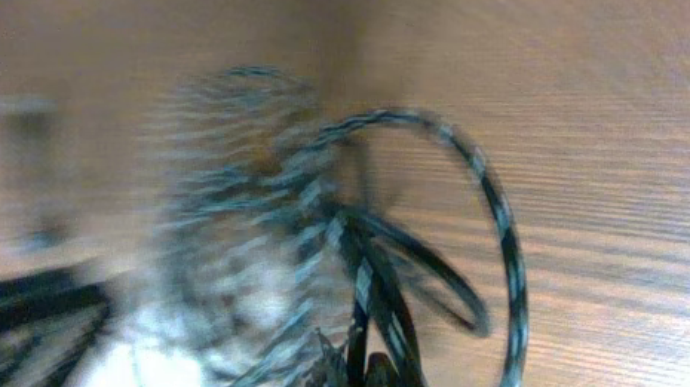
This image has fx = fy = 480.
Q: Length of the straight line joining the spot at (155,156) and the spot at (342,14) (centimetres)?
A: roughly 14.6 cm
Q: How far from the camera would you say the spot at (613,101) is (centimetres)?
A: roughly 17.5 cm
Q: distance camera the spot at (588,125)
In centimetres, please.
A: roughly 18.0 cm
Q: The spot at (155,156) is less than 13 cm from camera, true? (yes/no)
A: no
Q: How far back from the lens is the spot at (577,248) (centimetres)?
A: roughly 18.8 cm
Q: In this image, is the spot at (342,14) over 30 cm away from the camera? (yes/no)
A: no
